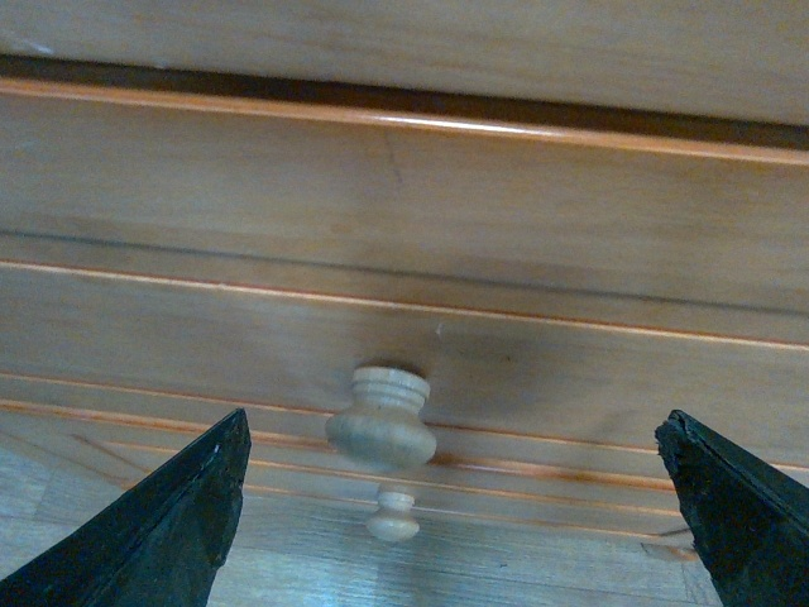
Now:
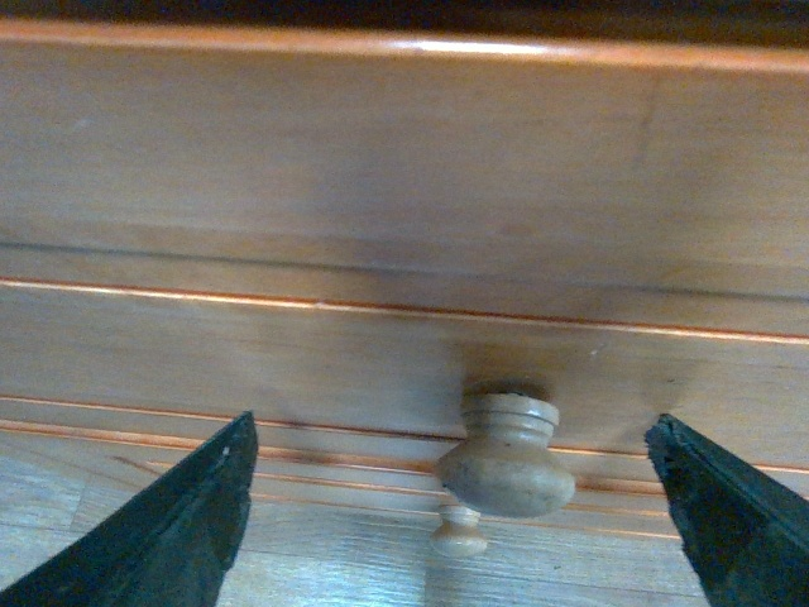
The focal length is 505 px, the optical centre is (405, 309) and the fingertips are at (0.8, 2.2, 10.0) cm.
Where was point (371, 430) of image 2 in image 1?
[288, 406]
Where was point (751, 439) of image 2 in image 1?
[595, 415]
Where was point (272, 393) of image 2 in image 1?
[197, 367]
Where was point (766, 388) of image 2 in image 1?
[579, 367]
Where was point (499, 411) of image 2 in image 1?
[375, 381]
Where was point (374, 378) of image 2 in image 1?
[279, 353]
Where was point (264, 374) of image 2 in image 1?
[188, 348]
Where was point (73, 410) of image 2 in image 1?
[34, 384]
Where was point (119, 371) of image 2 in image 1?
[70, 344]
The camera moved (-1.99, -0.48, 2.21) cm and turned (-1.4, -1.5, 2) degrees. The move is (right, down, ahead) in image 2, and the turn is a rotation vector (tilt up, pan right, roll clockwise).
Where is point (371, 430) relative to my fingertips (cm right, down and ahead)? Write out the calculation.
In image 1: (288, 406)
Lens distortion: small
Corrected for the turn = (288, 406) rotated by (1.4, 1.5, -2) degrees = (306, 397)
Parallax in x = 306 - 371 = -65 px
Pixels from centre = 306 - 405 = -99 px
Depth = (focal length * move right - pixels from centre * move ahead) / parallax = (505 * (-1.99) - (-99) * 2.21) / (-65) = (-1004.95 - (-218.79)) / (-65) = -786.16 / (-65) = 12.1 cm
Right of the camera = (x - centre x) * depth / focal length = (371 - 405) * 12.1 / 505 = -0.8 cm
Down from the camera = (y - centre y) * depth / focal length = (430 - 309) * 12.1 / 505 = 2.9 cm
From the fingertips = (right, down, depth) - fingertips = (-0.8, 2.9, 12.1) - (0.8, 2.2, 10.0) = (-1.6, 0.7, 2.1) cm
If I closed now, would that point be between the fingertips? maybe
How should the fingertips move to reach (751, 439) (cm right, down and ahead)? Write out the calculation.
In image 1: (595, 415)
Lens distortion: small
Corrected for the turn = (595, 415) rotated by (1.4, 1.5, -2) degrees = (613, 396)
Parallax in x = 613 - 751 = -138 px
Pixels from centre = 613 - 405 = 208 px
Depth = (focal length * move right - pixels from centre * move ahead) / parallax = (505 * (-1.99) - 208 * 2.21) / (-138) = (-1004.95 - 459.68) / (-138) = -1464.63 / (-138) = 10.6 cm
Right of the camera ≈ 7.4 cm
Down from the camera ≈ 2.8 cm
From the fingertips = (right, down, depth) - fingertips = (7.4, 2.8, 10.6) - (0.8, 2.2, 10.0) = (6.6, 0.6, 0.6) cm
If I closed now, would that point be between the fingertips? no
